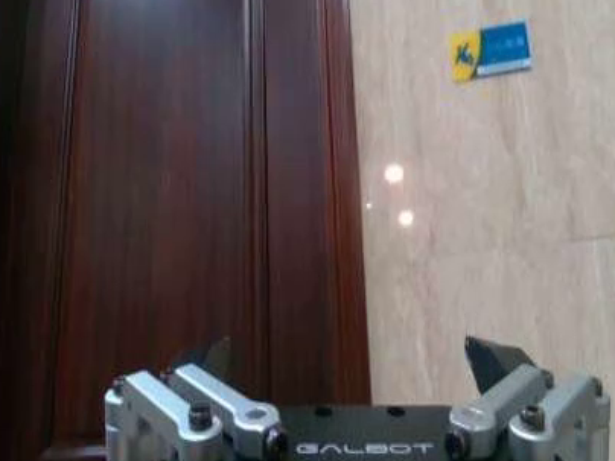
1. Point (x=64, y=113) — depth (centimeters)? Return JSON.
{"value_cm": 104.4}
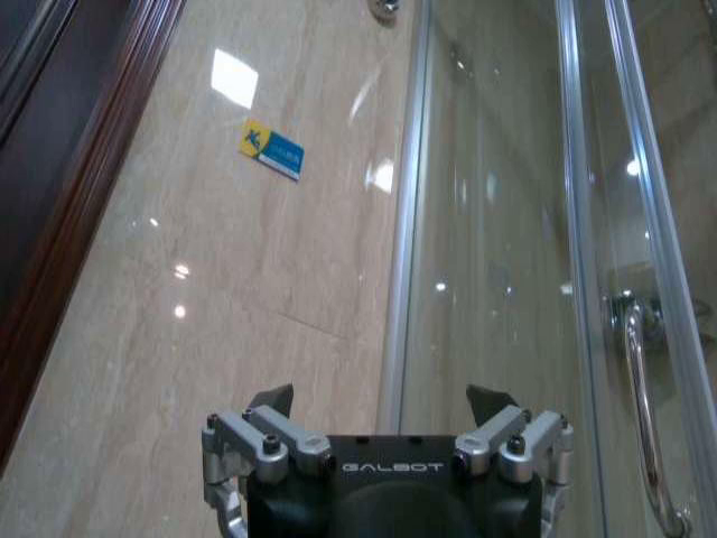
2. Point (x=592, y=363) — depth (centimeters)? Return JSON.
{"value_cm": 40.7}
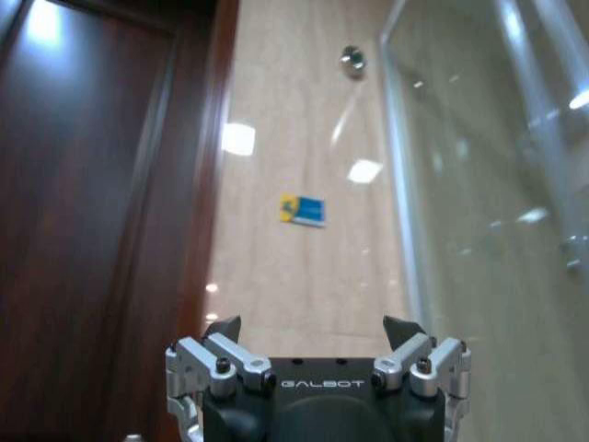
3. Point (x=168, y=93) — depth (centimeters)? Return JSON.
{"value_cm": 91.7}
